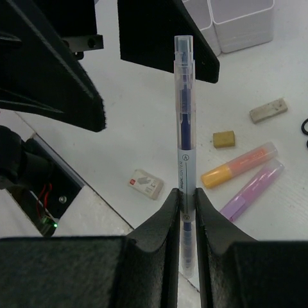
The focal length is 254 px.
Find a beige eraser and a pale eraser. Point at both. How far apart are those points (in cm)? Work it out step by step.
Beige eraser: pixel (223, 138), depth: about 39.2 cm
Pale eraser: pixel (268, 110), depth: about 38.6 cm
Difference across the image: about 8.1 cm
Depth difference = 39.2 - 38.6 = 0.6 cm
Distance = sqrt(difference across the image^2 + depth difference^2) = sqrt(8.1^2 + 0.6^2) = 8.1 cm
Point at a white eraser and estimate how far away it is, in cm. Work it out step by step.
Position in the image: (147, 183)
Opposite edges: (131, 176), (160, 191)
Size in the image = sqrt((160 - 131)^2 + (191 - 176)^2) = 33 px
Real size: about 5.4 cm
Depth = focal length * real size / size in the image = 254 * 5.4 / 33 = 41.6 cm
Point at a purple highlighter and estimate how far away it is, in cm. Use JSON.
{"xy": [253, 189], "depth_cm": 36.0}
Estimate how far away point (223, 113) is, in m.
0.421
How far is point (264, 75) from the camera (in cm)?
41.8
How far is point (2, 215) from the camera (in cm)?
50.4
